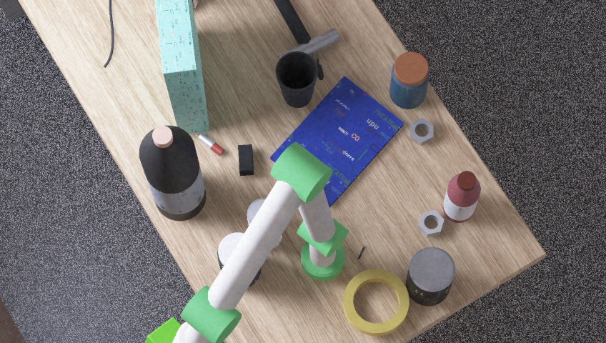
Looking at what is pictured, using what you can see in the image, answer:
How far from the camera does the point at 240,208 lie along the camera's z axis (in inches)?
99.94

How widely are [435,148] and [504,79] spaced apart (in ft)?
2.496

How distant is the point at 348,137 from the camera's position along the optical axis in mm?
2565

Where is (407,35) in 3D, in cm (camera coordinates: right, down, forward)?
(23.2, -30.1, 331.5)

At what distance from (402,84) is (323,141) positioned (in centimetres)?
17.5

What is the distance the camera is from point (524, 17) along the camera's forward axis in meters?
3.326

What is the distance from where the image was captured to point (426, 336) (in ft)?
10.185

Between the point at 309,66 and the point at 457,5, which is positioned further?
the point at 457,5

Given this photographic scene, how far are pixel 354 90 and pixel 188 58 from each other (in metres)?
0.385

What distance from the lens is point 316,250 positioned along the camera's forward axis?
237.8 cm

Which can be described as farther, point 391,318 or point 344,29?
point 344,29

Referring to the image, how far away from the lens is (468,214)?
8.168ft

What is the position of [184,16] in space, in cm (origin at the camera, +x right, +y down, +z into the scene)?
(-18.6, -24.3, 233.9)

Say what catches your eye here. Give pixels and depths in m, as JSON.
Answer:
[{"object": "block", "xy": [246, 160], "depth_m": 2.537}]

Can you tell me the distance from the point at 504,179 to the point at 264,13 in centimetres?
80.7

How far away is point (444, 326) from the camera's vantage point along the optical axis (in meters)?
3.110

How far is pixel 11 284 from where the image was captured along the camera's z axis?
3148 mm

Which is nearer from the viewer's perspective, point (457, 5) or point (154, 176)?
point (154, 176)
